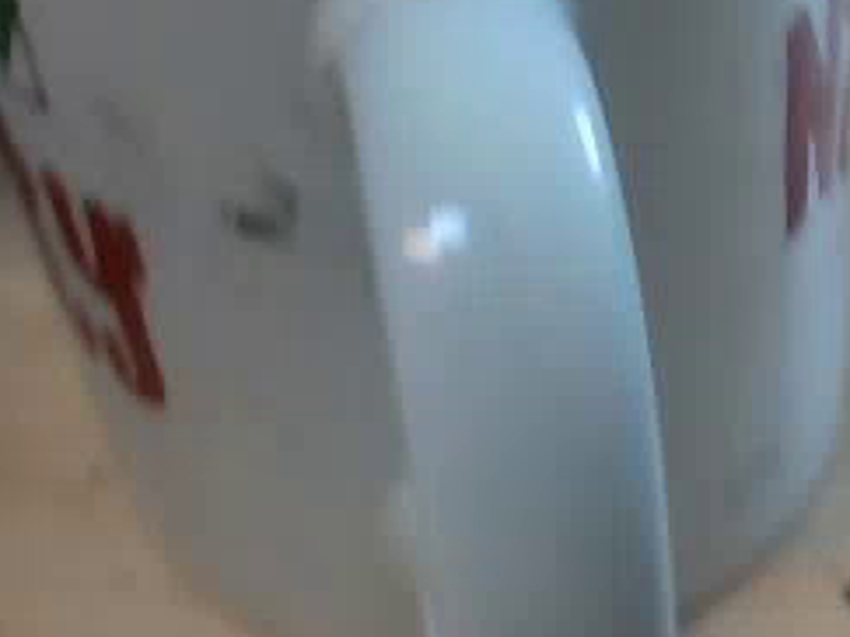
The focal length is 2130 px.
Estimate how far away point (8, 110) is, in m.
0.18
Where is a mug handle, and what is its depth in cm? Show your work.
Position in the image: (445, 33)
Opposite edges: (403, 427), (651, 383)
Size in pixels = sqrt((651 - 403)^2 + (427 - 383)^2) = 252 px
True size: about 1.6 cm
Depth = focal length * true size / size in pixels = 2130 * 1.6 / 252 = 13.5 cm
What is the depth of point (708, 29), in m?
0.17
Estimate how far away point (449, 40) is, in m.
0.14
